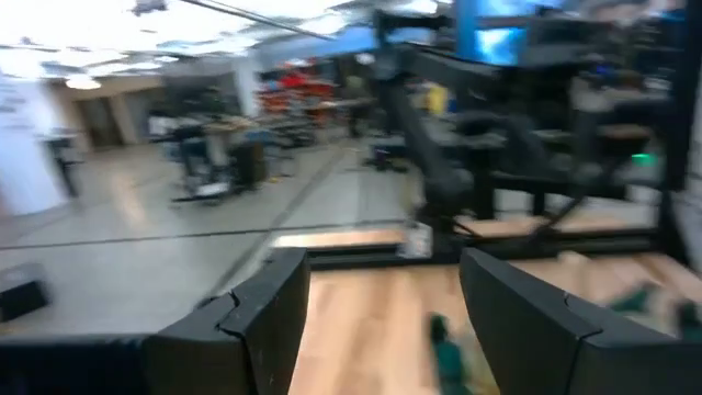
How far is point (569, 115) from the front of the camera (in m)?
0.365

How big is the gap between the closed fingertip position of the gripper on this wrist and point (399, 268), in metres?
0.586

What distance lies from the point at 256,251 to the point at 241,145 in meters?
2.004

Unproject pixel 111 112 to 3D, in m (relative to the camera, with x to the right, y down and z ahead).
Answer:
(-3.956, -1.435, 5.725)

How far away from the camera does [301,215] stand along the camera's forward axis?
3522 mm

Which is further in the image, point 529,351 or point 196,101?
point 196,101

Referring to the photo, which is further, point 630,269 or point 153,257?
point 153,257

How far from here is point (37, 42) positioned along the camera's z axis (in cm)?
473.5

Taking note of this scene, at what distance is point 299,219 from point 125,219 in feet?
7.677

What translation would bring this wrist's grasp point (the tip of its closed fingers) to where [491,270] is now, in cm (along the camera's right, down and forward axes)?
(2.4, -0.2, -2.2)

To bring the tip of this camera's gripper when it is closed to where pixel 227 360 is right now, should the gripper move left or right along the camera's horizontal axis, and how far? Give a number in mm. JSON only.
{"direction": "left", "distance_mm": 29}

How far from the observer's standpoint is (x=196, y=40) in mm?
5121

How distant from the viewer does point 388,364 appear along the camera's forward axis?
462mm

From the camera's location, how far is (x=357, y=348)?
1.637ft

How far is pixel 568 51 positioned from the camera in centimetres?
36.1

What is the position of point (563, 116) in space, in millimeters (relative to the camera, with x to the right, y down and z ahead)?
(217, -87, 366)

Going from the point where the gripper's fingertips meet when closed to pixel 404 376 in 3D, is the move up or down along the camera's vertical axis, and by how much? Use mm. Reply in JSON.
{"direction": "down", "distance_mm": 200}

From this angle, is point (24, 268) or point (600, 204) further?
point (24, 268)

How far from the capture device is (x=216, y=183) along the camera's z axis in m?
4.461

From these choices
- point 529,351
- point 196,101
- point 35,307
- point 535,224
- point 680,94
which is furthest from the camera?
point 196,101

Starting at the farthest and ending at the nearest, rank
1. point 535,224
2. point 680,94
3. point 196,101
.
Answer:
1. point 196,101
2. point 535,224
3. point 680,94

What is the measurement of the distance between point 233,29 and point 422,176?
541.8cm

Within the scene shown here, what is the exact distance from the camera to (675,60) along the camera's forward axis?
0.484 meters

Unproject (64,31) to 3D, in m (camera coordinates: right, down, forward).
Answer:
(-3.944, -2.302, 4.776)

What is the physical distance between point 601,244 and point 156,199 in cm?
530.6

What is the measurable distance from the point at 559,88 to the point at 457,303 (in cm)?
34.2

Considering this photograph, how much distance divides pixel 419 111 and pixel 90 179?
672.3 centimetres
